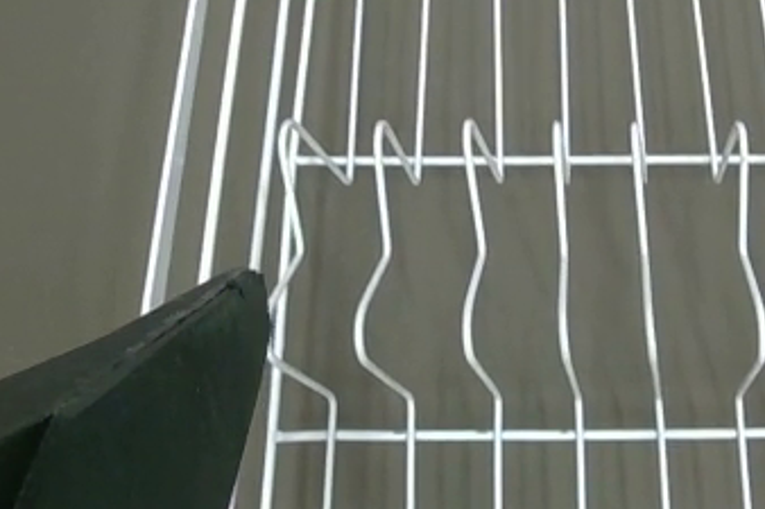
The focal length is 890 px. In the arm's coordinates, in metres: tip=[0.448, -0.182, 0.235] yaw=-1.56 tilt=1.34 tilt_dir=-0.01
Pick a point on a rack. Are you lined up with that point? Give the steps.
Rack: at (576, 100)
Where the gripper would land if lowered straight down: (493, 474)
Offset right in the image ≈ 0.034 m
Offset up in the image ≈ 0.159 m
Image right, in the arm's axes = (cos(yaw), sin(yaw)) = (cos(-1.56), sin(-1.56)) = (0.011, -1.000)
Image up, in the arm's axes = (-sin(yaw), cos(yaw)) = (1.000, 0.011)
Move = offset right * image right + offset up * image up = 0.034 * (0.011, -1.000) + 0.159 * (1.000, 0.011) = (0.159, -0.032) m
Goal = tip + move = (0.448, -0.182) + (0.159, -0.032) = (0.607, -0.214) m
Length of the move = sqrt(0.159^2 + (-0.032)^2) = 0.162 m
Lined up (within 0.02 m)? 0.162 >= 0.02, so no
